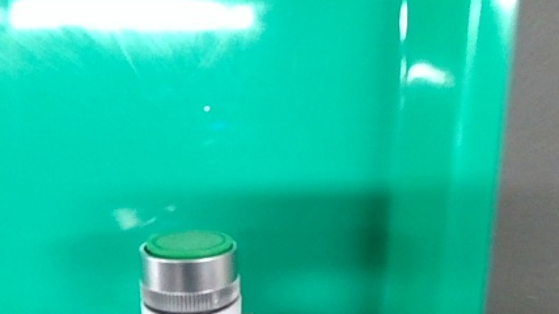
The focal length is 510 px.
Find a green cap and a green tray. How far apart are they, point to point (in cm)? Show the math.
Green cap: at (191, 245), depth ≈ 14.4 cm
Green tray: at (66, 68), depth ≈ 18.5 cm
Offset across the image ≈ 7.8 cm
Depth offset = 18.5 - 14.4 = 4.1 cm
Total distance = sqrt(offset across the image^2 + depth offset^2) = sqrt(7.8^2 + 4.1^2) = 8.8 cm
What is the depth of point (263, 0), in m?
0.181
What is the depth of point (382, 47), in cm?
18.3
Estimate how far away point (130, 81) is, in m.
0.185
